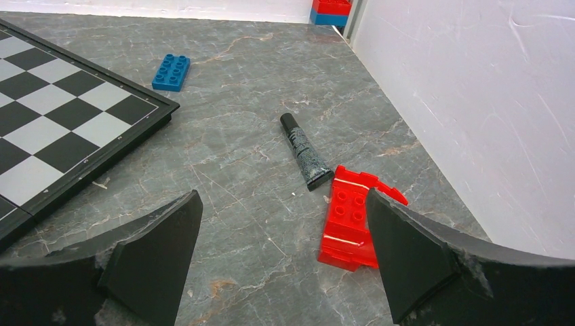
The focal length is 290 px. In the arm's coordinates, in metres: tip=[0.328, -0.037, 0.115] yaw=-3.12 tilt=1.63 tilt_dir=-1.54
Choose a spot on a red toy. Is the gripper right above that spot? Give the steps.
Red toy: at (346, 247)
Where the gripper would land: (262, 277)
Gap right in the image ≈ 0.067 m
Gap up in the image ≈ 0.024 m
Image right, in the arm's axes = (cos(yaw), sin(yaw)) = (cos(-3.12), sin(-3.12)) = (-1.000, -0.022)
Image up, in the arm's axes = (-sin(yaw), cos(yaw)) = (0.022, -1.000)
Move = gap right * image right + gap up * image up = 0.067 * (-1.000, -0.022) + 0.024 * (0.022, -1.000) = (-0.066, -0.025) m
Target = tip + move = (0.328, -0.037) + (-0.066, -0.025) = (0.262, -0.062) m
Distance to move = sqrt((-0.066)^2 + (-0.025)^2) = 0.071 m
Lined up (within 0.02 m)? 0.071 >= 0.02, so no
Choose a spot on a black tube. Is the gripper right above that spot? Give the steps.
Black tube: at (316, 172)
Where the gripper would land: (262, 277)
Gap right in the image ≈ 0.045 m
Gap up in the image ≈ 0.098 m
Image right, in the arm's axes = (cos(yaw), sin(yaw)) = (cos(-3.12), sin(-3.12)) = (-1.000, -0.022)
Image up, in the arm's axes = (-sin(yaw), cos(yaw)) = (0.022, -1.000)
Move = gap right * image right + gap up * image up = 0.045 * (-1.000, -0.022) + 0.098 * (0.022, -1.000) = (-0.043, -0.099) m
Target = tip + move = (0.328, -0.037) + (-0.043, -0.099) = (0.285, -0.136) m
Distance to move = sqrt((-0.043)^2 + (-0.099)^2) = 0.108 m
Lined up (within 0.02 m)? 0.108 >= 0.02, so no
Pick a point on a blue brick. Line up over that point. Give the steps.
Blue brick: at (172, 70)
Where the gripper would land: (262, 277)
Gap right in the image ≈ -0.126 m
Gap up in the image ≈ 0.239 m
Image right, in the arm's axes = (cos(yaw), sin(yaw)) = (cos(-3.12), sin(-3.12)) = (-1.000, -0.022)
Image up, in the arm's axes = (-sin(yaw), cos(yaw)) = (0.022, -1.000)
Move = gap right * image right + gap up * image up = -0.126 * (-1.000, -0.022) + 0.239 * (0.022, -1.000) = (0.131, -0.236) m
Target = tip + move = (0.328, -0.037) + (0.131, -0.236) = (0.459, -0.273) m
Distance to move = sqrt(0.131^2 + (-0.236)^2) = 0.270 m
Lined up to begin with (within 0.02 m)? 0.270 >= 0.02, so no
